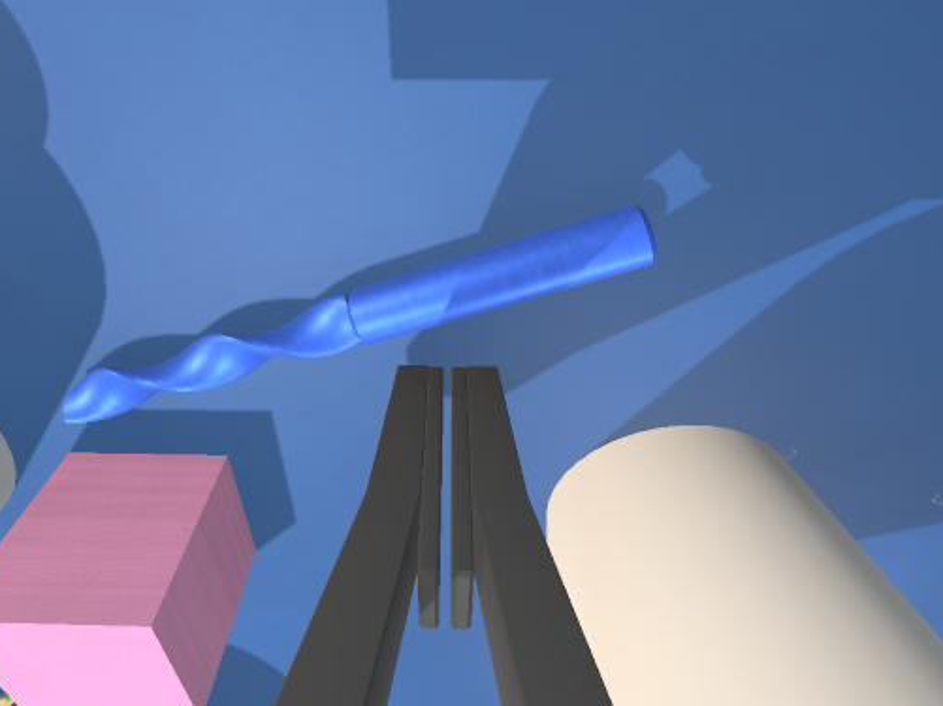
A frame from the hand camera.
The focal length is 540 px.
Does the cube located at [113, 588] lie closer than 200 mm to the tips of the claw?

Yes.

Does the drill bit located at [388, 309] lie closer than 40 mm to the tips of the claw?

Yes.

Does the surface at [431, 701] lie closer than 210 mm to the tips of the claw?

Yes.

Does the surface at [416, 684] lie closer than 72 mm to the tips of the claw?

No.

